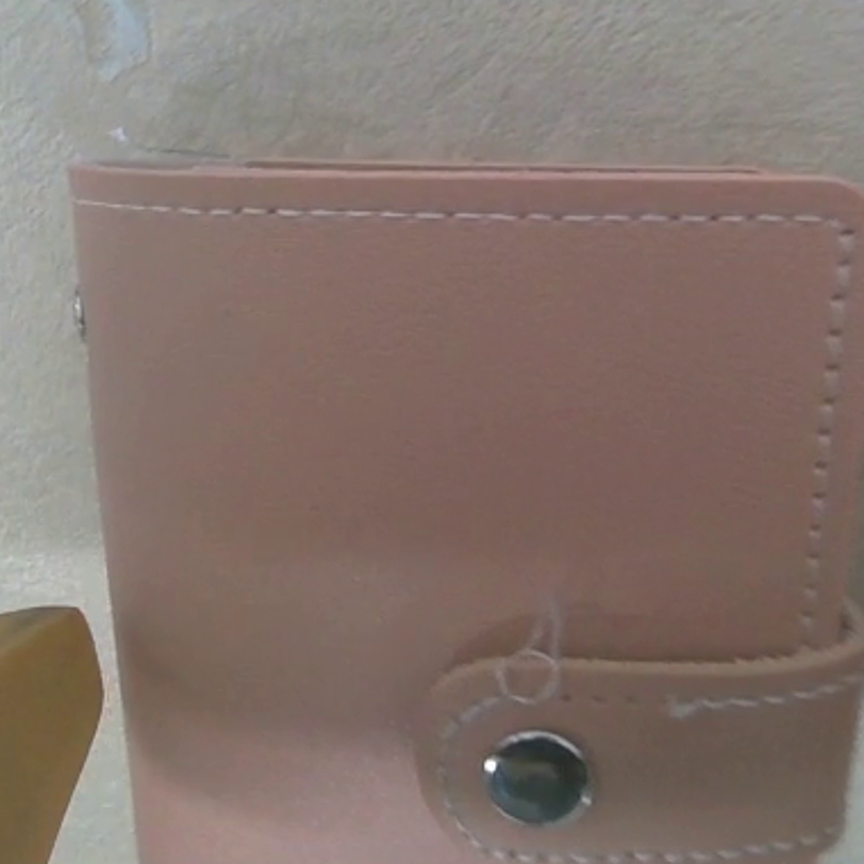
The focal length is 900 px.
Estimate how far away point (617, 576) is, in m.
0.078
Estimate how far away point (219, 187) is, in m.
0.075
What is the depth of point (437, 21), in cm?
9.3
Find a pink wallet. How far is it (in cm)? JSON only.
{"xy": [476, 471], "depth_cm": 7.7}
